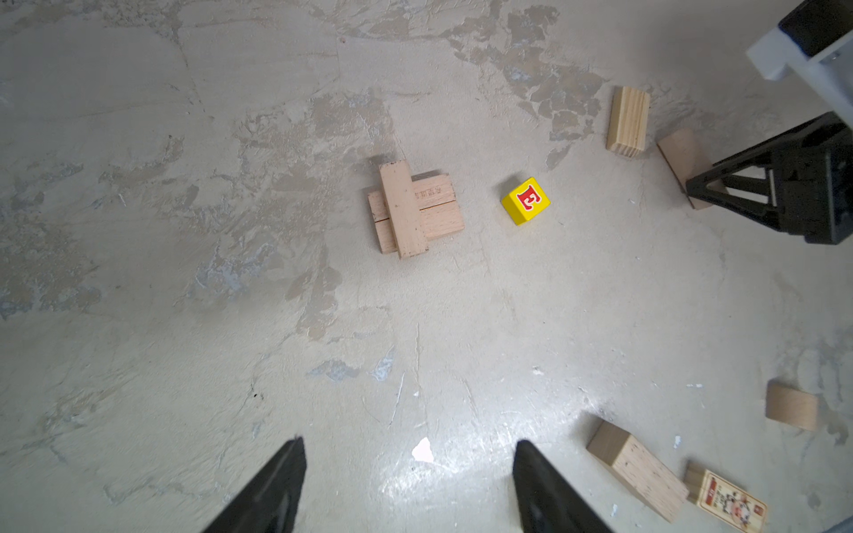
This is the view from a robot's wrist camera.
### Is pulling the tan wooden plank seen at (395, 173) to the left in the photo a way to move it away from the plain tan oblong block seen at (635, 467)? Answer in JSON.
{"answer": "yes"}

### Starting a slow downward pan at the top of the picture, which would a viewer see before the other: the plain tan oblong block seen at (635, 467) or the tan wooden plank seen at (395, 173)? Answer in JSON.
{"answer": "the tan wooden plank"}

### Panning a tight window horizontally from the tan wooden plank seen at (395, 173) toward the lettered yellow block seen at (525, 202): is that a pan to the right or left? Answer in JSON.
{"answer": "right"}

